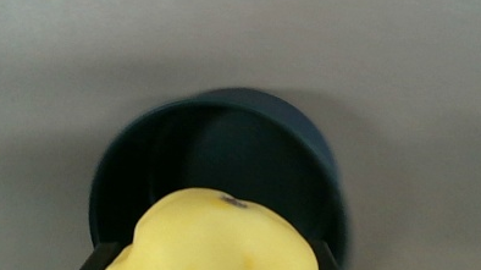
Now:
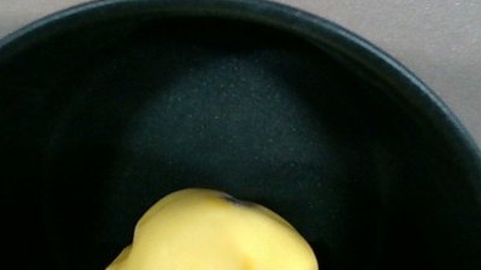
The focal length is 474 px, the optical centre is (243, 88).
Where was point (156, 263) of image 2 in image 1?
moved
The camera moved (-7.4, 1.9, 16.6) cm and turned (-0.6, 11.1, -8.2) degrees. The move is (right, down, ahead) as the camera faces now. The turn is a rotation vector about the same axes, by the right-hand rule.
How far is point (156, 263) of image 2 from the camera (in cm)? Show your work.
In image 1: it moved, so can't triangulate
Depth by eye ≈ 12.7 cm
